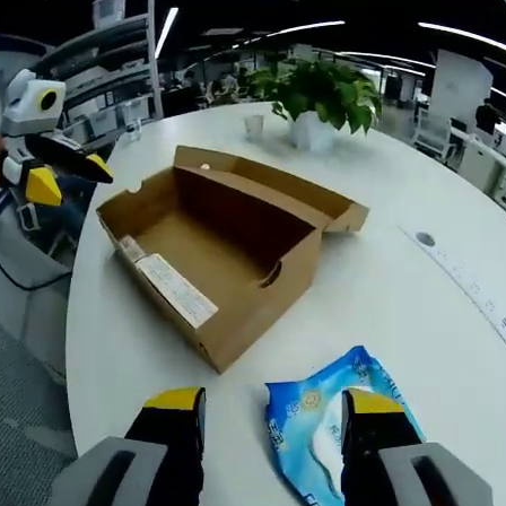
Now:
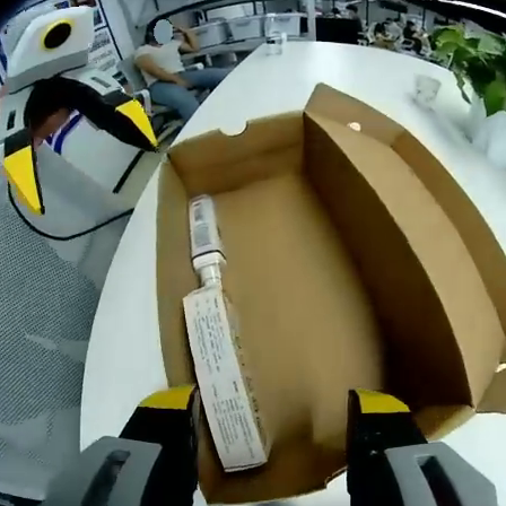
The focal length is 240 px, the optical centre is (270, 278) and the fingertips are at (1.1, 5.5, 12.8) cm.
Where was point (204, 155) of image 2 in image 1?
[121, 208]
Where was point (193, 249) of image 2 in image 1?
[131, 259]
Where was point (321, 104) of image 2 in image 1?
[182, 159]
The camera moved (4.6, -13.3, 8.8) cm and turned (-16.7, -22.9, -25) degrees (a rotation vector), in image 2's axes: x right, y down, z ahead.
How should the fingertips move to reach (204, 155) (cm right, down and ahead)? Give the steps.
Same point in image 1: (121, 208)
Lens distortion: too large to triangulate
Depth by eye ≈ 21.9 cm
Right of the camera ≈ -6.9 cm
Down from the camera ≈ -12.9 cm
From the fingertips = (right, down, depth) − fingertips = (-6.9, -12.9, 21.9) − (1.1, 5.5, 12.8) = (-8.0, -18.4, 9.1) cm
Is that point where the fingertips would close? no
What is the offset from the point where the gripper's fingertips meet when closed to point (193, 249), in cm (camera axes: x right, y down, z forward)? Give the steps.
Same point in image 1: (131, 259)
Lens distortion: too large to triangulate
Depth by eye ≈ 21.1 cm
Right of the camera ≈ -7.1 cm
Down from the camera ≈ -2.7 cm
From the fingertips = (right, down, depth) − fingertips = (-7.1, -2.7, 21.1) − (1.1, 5.5, 12.8) = (-8.2, -8.2, 8.3) cm
Is that point where the fingertips would close? no
